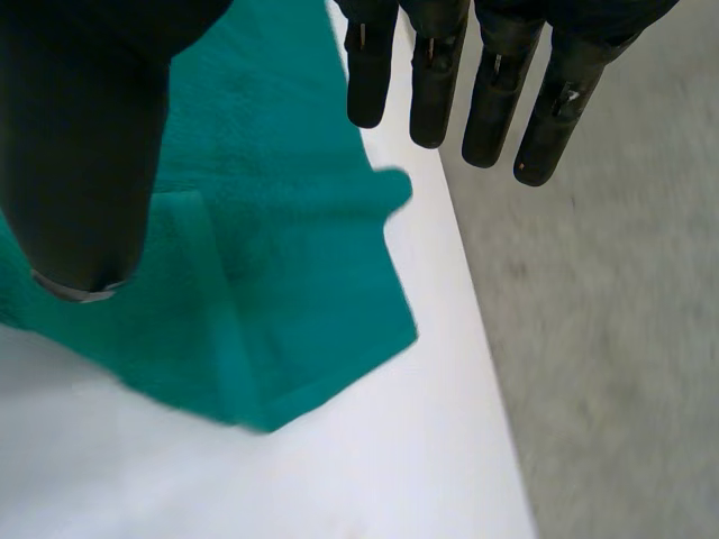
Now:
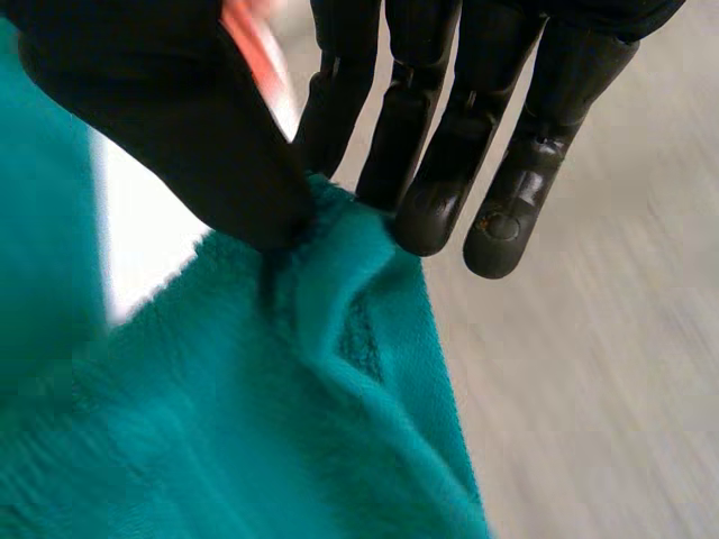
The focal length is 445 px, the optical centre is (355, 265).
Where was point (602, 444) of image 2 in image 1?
[685, 289]
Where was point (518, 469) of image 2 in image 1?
[596, 311]
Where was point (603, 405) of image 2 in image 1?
[692, 254]
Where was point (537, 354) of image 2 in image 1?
[627, 206]
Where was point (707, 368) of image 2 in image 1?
out of view
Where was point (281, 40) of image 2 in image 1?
out of view
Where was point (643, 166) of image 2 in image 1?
out of view
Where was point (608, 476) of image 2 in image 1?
[685, 318]
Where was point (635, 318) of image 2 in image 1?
out of view
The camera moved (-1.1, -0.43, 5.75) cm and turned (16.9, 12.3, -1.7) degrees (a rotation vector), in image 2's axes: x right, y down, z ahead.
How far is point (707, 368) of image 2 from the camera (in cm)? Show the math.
Match in image 1: out of view, so can't triangulate
Estimated depth ≈ 48.6 cm
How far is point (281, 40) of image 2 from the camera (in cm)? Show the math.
Match in image 1: out of view, so can't triangulate
Estimated depth ≈ 89.7 cm
